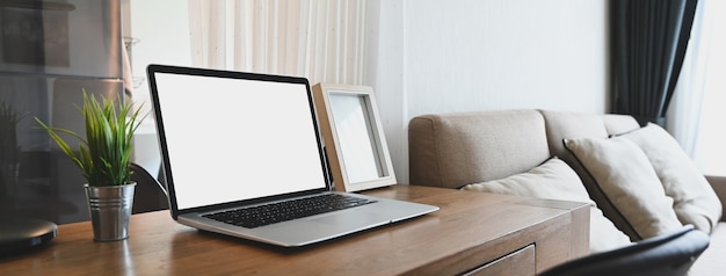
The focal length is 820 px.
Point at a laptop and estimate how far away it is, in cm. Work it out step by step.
Location: (252, 158)
Edge pixels: (150, 88), (370, 227)
Span in the image = √((370 - 150)² + (227 - 88)²) = 260 px
Actual span ≈ 39.4 cm
Depth = focal length × actual span / span in the image = 820 × 39.4 / 260 = 124.3 cm
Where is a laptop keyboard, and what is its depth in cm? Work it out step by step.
Location: (287, 210)
Edge pixels: (203, 216), (375, 201)
Span in the image = √((375 - 203)² + (216 - 201)²) = 173 px
Actual span ≈ 25.7 cm
Depth = focal length × actual span / span in the image = 820 × 25.7 / 173 = 121.8 cm
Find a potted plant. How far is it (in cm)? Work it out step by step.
Location: (104, 162)
Edge pixels: (94, 96), (113, 239)
Span in the image = √((113 - 94)² + (239 - 96)²) = 144 px
Actual span ≈ 18.8 cm
Depth = focal length × actual span / span in the image = 820 × 18.8 / 144 = 107.1 cm
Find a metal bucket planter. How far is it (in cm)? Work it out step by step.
Location: (110, 210)
Edge pixels: (109, 240), (111, 186)
Span in the image = √((111 - 109)² + (240 - 186)²) = 54 px
Actual span ≈ 7.2 cm
Depth = focal length × actual span / span in the image = 820 × 7.2 / 54 = 109.3 cm
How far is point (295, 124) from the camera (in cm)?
137.3
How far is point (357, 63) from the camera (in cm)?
171.0
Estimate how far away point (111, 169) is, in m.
1.059
